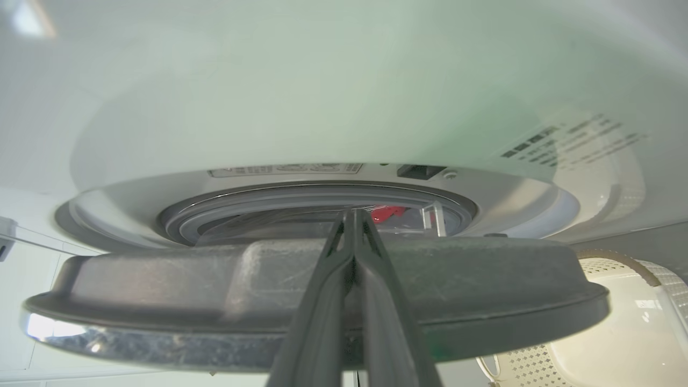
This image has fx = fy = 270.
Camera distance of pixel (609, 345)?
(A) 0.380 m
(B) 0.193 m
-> (A)
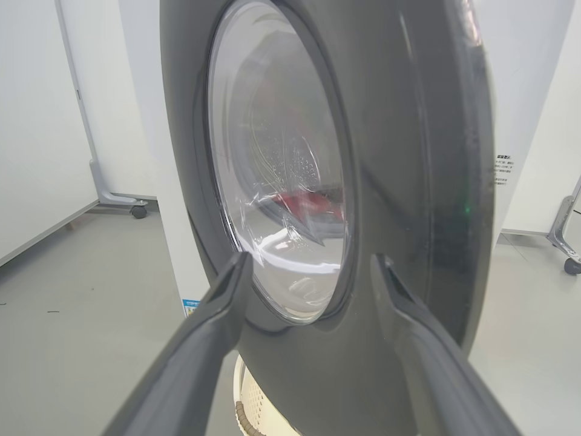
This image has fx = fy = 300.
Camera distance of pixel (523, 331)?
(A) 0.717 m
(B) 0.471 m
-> (A)
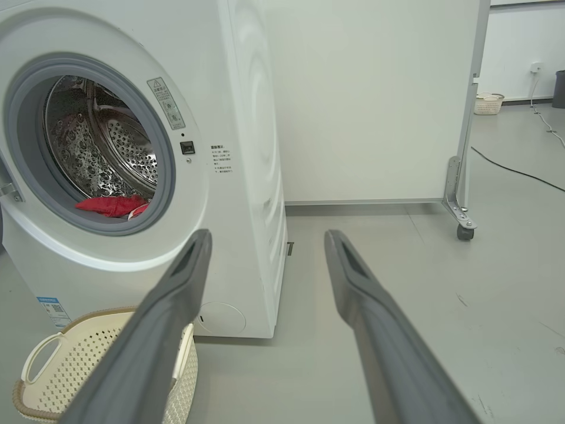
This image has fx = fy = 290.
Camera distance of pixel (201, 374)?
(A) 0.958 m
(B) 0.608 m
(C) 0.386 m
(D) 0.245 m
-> (B)
